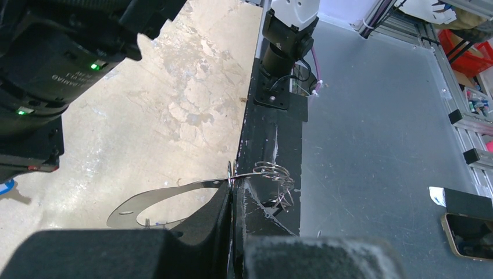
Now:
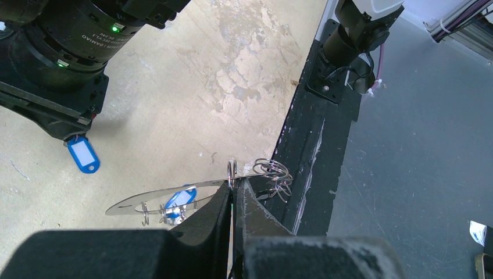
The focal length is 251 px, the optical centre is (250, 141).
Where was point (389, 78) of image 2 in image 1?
[329, 77]
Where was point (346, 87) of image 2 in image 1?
[291, 93]
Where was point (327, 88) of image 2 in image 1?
[273, 98]
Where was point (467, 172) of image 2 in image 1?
[417, 144]
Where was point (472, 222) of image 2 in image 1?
[431, 188]
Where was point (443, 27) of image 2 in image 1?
[366, 25]
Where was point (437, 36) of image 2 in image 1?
[364, 33]
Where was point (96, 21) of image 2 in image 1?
moved
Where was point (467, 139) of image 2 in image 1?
[410, 116]
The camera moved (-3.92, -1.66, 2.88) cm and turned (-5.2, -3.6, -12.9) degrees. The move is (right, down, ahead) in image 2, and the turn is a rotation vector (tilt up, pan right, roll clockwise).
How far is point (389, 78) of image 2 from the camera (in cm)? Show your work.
Match in image 1: (329, 77)
Lens distortion: small
With the camera's turn undone = (329, 77) rotated by (5.2, 3.6, 12.9) degrees = (364, 73)
Parallax in x = 364 − 389 = -25 px
Pixels from centre = 364 − 250 = 114 px
Depth = (focal length × move right − pixels from centre × move ahead) ÷ parallax = (251 × (-3.92) − 114 × 2.88) ÷ (-25) = (-983.92 − 328.32) ÷ (-25) = -1312.24 ÷ (-25) = 52.5 cm
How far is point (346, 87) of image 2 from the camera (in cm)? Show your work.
Match in image 1: (291, 93)
Lens distortion: small
With the camera's turn undone = (291, 93) rotated by (5.2, 3.6, 12.9) degrees = (321, 81)
Parallax in x = 321 − 346 = -25 px
Pixels from centre = 321 − 250 = 71 px
Depth = (focal length × move right − pixels from centre × move ahead) ÷ parallax = (251 × (-3.92) − 71 × 2.88) ÷ (-25) = (-983.92 − 204.48) ÷ (-25) = -1188.4 ÷ (-25) = 47.5 cm
